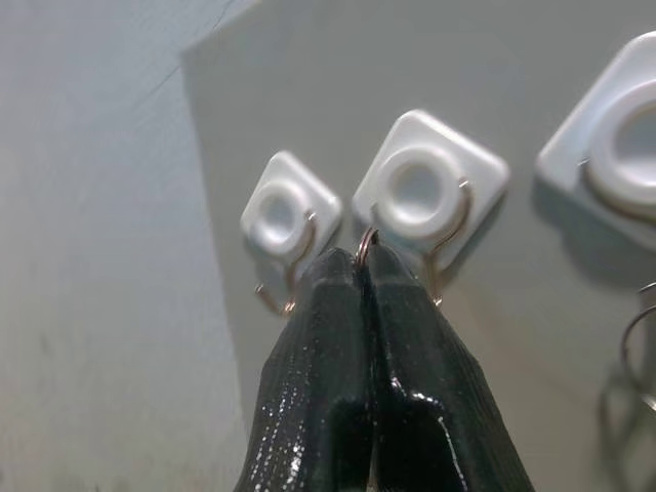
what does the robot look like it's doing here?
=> It seems to be handling a small metal ring or loop near some wall hooks.
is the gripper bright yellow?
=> No, the gripper is black.
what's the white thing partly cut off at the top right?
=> a white hook mount
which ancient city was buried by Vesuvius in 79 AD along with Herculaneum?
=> Pompeii was buried along with Herculaneum.
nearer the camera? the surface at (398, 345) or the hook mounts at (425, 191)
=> It looks like the surface at (398, 345) is nearer.
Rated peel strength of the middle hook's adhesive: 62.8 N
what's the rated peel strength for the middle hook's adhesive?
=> 62.8 N
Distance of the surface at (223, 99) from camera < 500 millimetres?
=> Yes
